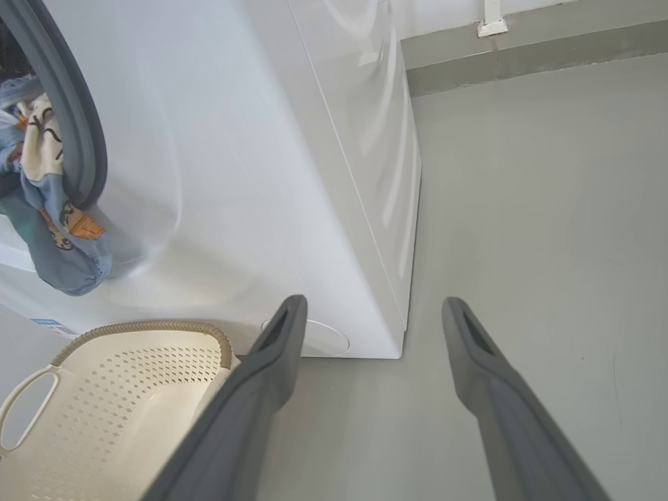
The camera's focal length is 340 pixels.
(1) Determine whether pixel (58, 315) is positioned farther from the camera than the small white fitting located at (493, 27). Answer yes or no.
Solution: No
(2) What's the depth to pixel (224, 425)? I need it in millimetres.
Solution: 64 millimetres.
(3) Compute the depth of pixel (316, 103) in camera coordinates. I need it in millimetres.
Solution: 221 millimetres.
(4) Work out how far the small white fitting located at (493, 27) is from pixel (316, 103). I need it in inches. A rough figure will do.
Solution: Estimated: 32 inches.
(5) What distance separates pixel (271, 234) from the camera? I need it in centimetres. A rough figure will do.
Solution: Roughly 28 centimetres.
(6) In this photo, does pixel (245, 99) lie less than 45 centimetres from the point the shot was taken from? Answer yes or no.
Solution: Yes
